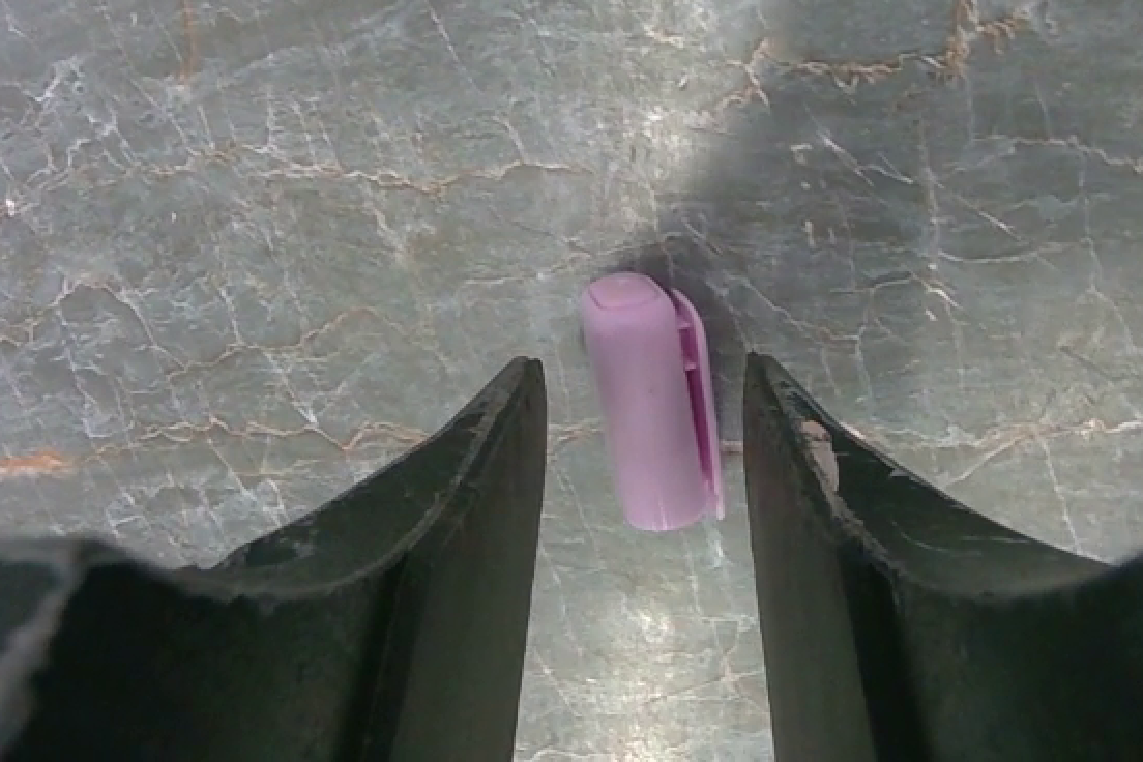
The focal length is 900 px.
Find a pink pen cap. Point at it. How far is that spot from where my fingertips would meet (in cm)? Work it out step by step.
Where the fingertips would meet: pixel (642, 380), depth ≈ 14.9 cm
Pink pen cap: pixel (642, 321), depth ≈ 14.4 cm
Ahead = object depth - fingertip depth = 14.4 - 14.9 = -0.5 cm
Right of the fingertips ≈ 0.0 cm
Down from the fingertips ≈ -1.0 cm
Total distance = sqrt(ahead^2 + right^2 + down^2) = sqrt((-0.5)^2 + 0.0^2 + (-1.0)^2) = 1.1 cm
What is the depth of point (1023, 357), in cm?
14.6
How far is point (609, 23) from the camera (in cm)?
14.6
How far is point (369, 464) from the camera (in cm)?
18.9
